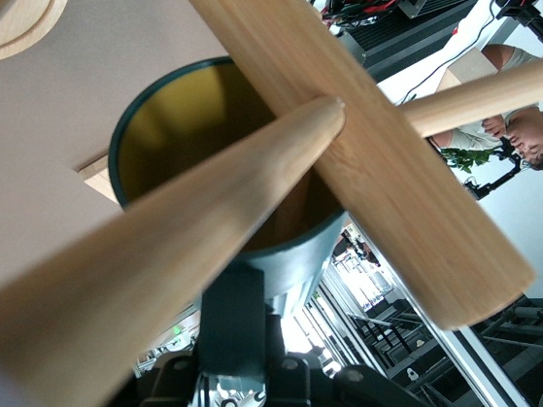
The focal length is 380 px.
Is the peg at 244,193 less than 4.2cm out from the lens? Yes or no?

No.

